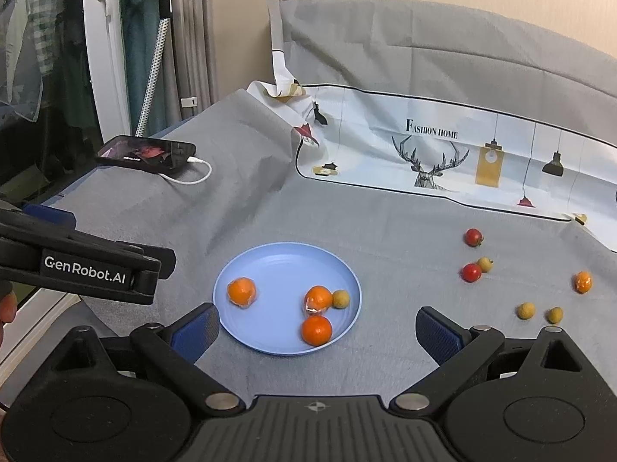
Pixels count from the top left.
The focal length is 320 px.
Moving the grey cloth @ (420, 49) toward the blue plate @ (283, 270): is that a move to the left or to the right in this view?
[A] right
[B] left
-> B
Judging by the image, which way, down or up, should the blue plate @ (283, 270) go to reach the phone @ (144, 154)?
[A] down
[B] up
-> B
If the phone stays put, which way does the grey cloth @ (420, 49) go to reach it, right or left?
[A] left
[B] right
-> A
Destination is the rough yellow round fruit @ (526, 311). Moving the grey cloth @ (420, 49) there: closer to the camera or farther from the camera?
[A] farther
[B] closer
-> B
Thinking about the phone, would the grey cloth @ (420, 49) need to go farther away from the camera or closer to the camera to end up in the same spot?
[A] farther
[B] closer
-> B
